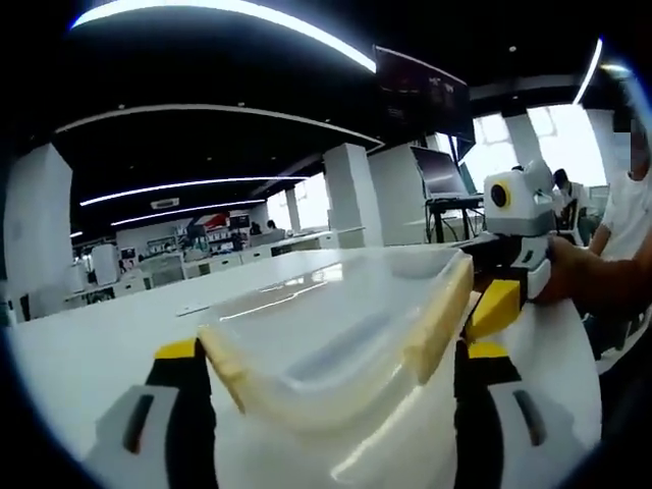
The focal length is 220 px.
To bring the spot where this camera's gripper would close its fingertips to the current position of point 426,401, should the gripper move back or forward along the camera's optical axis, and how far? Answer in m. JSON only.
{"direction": "back", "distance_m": 0.022}

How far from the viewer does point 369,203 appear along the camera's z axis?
4.453 metres

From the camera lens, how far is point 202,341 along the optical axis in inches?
3.55

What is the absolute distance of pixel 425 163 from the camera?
78.4 cm

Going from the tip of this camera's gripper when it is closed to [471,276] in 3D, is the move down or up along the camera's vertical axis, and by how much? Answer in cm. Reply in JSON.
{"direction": "up", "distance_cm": 2.6}

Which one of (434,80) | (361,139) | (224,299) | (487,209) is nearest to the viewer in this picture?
(487,209)

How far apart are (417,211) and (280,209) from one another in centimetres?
345.7

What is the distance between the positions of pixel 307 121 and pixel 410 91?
9.501 feet

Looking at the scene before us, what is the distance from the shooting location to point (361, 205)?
14.065ft

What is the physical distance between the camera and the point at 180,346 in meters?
0.082

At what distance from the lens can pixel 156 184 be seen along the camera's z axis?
347.3cm

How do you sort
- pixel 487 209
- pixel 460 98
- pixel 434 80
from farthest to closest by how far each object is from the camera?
pixel 460 98 → pixel 434 80 → pixel 487 209

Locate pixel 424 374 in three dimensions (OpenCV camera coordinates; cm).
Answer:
(3.5, 4.9, 6.4)

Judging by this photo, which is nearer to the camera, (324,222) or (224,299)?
(224,299)

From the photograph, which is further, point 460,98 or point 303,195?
point 303,195

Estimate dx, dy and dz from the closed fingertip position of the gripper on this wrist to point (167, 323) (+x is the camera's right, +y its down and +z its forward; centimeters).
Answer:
(-31.3, 10.4, 17.9)

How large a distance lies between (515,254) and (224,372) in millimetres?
244

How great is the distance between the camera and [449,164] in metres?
0.877

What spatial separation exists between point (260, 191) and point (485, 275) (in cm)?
606.9

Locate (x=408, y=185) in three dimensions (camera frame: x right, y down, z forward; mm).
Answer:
(1725, -1290, 4514)

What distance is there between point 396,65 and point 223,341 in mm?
987

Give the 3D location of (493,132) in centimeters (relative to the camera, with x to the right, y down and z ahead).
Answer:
(338.4, -229.9, 307.7)

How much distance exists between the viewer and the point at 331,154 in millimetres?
4459

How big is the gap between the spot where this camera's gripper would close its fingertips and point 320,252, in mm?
911

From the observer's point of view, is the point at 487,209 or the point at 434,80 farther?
the point at 434,80

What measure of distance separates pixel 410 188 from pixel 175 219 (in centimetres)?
638.5

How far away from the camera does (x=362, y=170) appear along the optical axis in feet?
14.494
